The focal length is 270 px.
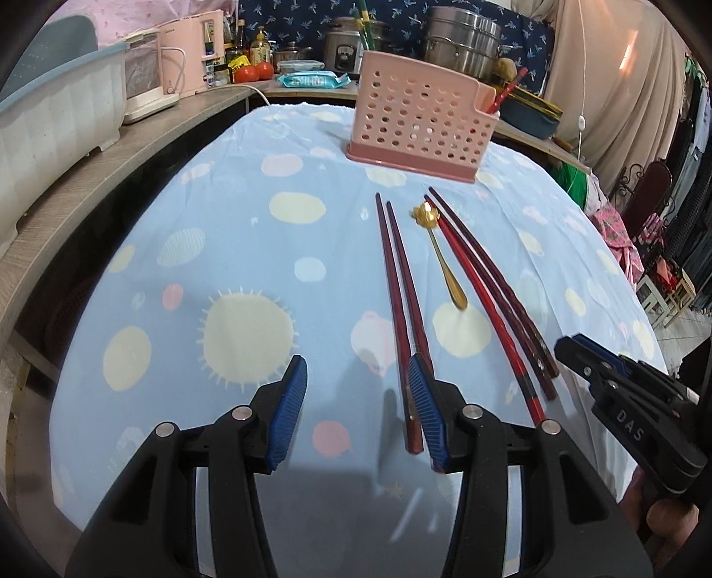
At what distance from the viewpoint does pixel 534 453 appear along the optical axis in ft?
0.189

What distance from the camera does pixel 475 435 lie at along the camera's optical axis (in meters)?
0.065

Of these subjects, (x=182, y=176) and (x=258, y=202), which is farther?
(x=182, y=176)

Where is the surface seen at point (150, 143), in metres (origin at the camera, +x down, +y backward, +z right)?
(-0.195, -0.250, -0.278)

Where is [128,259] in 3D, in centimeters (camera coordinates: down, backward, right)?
(-2.6, -18.2, -20.5)

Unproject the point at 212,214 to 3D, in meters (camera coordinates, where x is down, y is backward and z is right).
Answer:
(-0.069, -0.225, -0.136)

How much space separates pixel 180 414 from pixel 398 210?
0.249 m

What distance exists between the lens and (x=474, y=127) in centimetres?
28.1

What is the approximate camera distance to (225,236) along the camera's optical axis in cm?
20.9

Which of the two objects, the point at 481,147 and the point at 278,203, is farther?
the point at 481,147

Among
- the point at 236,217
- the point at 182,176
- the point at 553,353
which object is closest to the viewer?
the point at 553,353

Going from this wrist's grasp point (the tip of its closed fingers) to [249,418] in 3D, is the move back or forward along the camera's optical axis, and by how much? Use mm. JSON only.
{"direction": "back", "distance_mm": 58}

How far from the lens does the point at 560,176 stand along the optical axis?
2.537 ft

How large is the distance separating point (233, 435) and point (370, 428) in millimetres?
88

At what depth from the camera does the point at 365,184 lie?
0.283 meters

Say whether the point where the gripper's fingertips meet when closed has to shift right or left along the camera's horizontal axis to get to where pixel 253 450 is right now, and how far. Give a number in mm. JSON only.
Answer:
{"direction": "left", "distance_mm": 29}

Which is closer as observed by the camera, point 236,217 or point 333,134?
point 236,217

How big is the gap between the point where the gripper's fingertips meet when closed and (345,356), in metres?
0.031

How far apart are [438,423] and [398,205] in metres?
0.231

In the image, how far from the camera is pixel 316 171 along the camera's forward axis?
28.8cm

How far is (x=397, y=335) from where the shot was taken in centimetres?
17.3

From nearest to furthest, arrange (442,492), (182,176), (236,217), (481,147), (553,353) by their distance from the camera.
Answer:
(442,492) → (553,353) → (236,217) → (182,176) → (481,147)

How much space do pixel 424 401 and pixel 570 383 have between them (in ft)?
0.538

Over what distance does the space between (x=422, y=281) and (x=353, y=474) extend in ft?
0.476

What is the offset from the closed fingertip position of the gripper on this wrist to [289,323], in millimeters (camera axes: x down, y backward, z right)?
(-12, -37, -42)

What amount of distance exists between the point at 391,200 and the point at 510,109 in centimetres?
80.0

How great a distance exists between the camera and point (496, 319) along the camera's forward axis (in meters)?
0.189
